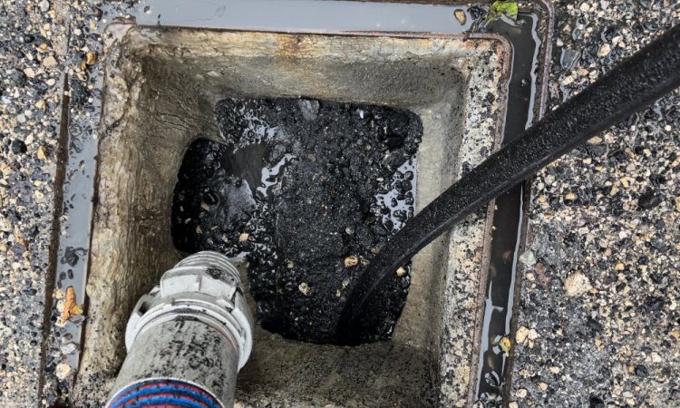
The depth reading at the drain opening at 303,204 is 32.9 inches.
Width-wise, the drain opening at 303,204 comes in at 13.4 inches.
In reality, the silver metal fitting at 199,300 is 4.5 inches wide.
